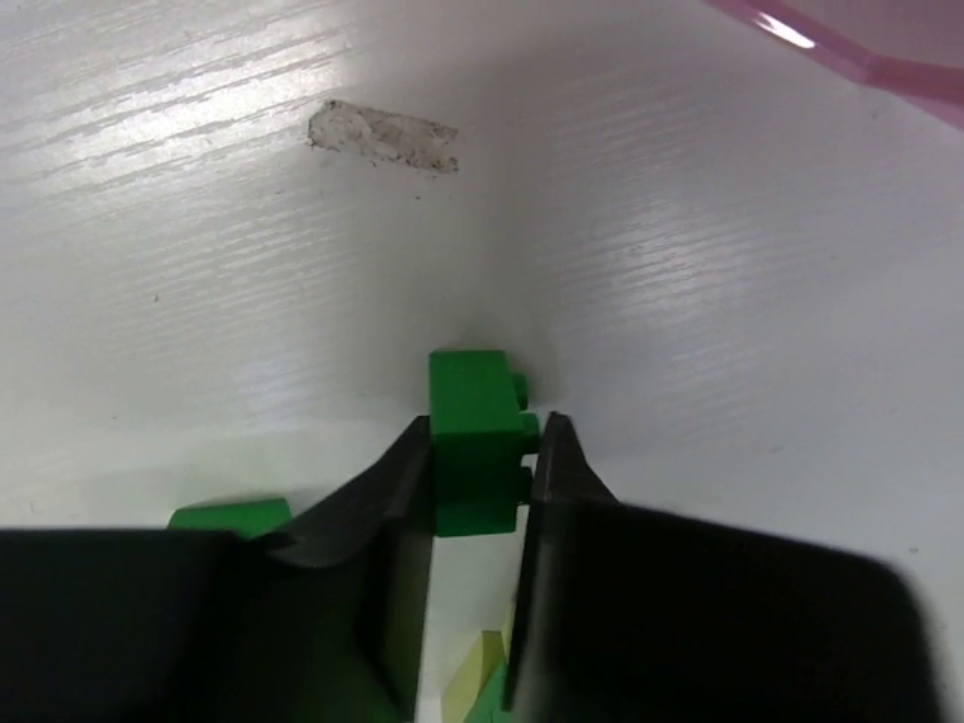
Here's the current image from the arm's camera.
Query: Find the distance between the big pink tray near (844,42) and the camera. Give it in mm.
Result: 116
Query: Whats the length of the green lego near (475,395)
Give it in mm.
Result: 43
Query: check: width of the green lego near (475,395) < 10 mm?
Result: No
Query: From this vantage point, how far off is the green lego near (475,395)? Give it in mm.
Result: 133
